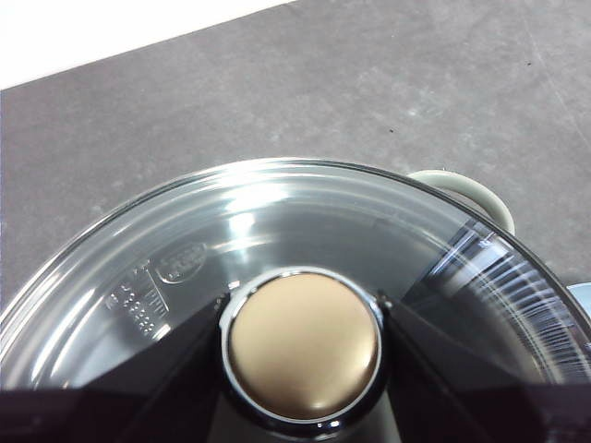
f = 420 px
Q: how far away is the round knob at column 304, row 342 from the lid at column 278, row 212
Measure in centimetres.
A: 8.9
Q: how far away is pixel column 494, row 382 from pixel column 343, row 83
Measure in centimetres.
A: 45.0
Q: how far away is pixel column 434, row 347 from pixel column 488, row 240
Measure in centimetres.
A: 8.6
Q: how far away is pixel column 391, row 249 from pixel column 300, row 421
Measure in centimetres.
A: 9.8
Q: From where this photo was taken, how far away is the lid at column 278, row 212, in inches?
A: 7.2
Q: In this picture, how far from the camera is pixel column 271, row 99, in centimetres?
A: 46.9
